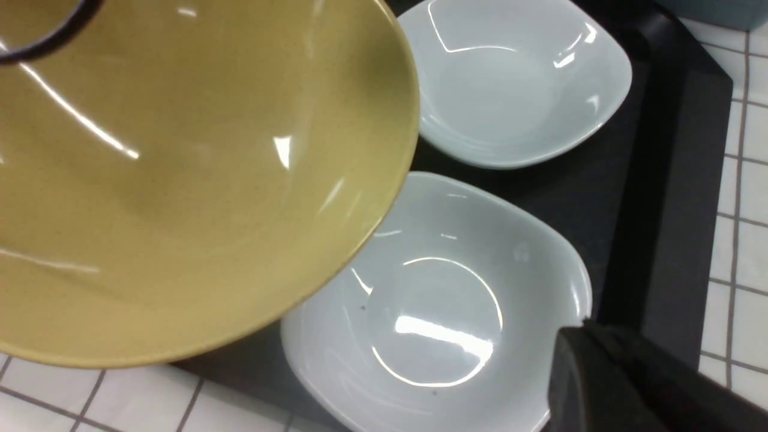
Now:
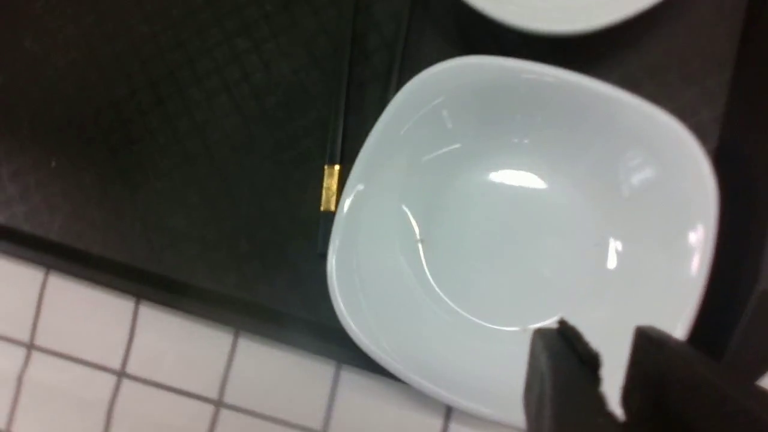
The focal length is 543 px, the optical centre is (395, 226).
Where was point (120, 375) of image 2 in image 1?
[74, 419]
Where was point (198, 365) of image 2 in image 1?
[152, 413]
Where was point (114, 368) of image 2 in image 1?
[69, 411]
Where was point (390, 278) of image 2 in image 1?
[341, 338]
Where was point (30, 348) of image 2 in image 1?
out of view
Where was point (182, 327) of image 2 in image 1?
[143, 376]
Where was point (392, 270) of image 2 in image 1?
[344, 332]
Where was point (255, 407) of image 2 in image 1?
out of view
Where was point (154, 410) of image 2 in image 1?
out of view
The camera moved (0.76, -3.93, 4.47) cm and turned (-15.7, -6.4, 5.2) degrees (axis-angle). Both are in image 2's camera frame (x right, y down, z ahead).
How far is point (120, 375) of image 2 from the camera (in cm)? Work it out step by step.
Same point in image 1: (74, 419)
Lens distortion: small
Corrected for the turn = (74, 419) rotated by (15.7, 6.4, -5.2) degrees = (177, 279)
Disparity in y = 279 - 375 = -96 px
Pixels from centre = 279 - 226 = 53 px
Depth = (focal length * move down - pixels from centre * move ahead) / disparity = (543 * (-3.93) - 53 * 4.47) / (-96) = (-2133.99 - 236.91) / (-96) = -2370.9 / (-96) = 24.7 cm
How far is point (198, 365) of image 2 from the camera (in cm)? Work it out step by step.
Same point in image 1: (152, 413)
Lens distortion: small
Corrected for the turn = (152, 413) rotated by (15.7, 6.4, -5.2) degrees = (243, 270)
Disparity in y = 270 - 365 = -95 px
Pixels from centre = 270 - 226 = 44 px
Depth = (focal length * move down - pixels from centre * move ahead) / disparity = (543 * (-3.93) - 44 * 4.47) / (-95) = (-2133.99 - 196.68) / (-95) = -2330.67 / (-95) = 24.5 cm
